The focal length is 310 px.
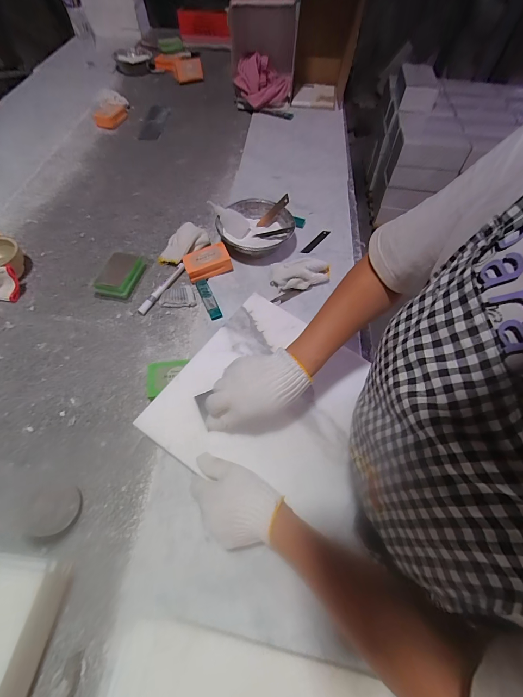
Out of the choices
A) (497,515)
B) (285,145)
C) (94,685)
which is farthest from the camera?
(285,145)

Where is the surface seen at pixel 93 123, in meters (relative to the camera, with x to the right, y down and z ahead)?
(-0.528, -0.710, 0.964)

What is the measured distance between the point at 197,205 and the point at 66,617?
2.601ft

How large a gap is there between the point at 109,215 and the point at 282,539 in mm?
771

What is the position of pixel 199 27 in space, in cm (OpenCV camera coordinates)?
(-26.8, -138.3, 131.9)

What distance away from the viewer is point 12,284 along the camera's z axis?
594 mm

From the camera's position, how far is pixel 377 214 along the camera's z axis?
5.773ft

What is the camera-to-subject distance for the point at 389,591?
0.275 metres

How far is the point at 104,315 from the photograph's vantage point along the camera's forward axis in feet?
1.932

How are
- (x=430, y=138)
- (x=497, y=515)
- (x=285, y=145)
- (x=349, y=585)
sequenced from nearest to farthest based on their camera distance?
(x=497, y=515) → (x=349, y=585) → (x=285, y=145) → (x=430, y=138)

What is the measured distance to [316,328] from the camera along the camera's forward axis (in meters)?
0.412

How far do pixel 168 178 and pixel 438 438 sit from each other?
89.4cm

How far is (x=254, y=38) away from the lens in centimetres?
94.5

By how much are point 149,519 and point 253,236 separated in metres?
0.558

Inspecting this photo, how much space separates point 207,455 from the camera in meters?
0.406

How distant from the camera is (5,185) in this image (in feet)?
2.590

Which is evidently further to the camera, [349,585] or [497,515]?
[349,585]

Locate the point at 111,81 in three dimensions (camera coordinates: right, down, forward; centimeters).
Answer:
(-51.6, -91.6, 105.2)

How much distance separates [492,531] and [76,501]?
46.4 cm

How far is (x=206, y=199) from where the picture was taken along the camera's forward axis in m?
0.789

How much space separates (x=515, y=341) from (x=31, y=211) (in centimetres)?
96.2

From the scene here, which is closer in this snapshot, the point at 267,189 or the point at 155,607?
the point at 155,607

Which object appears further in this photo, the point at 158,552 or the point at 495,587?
the point at 158,552
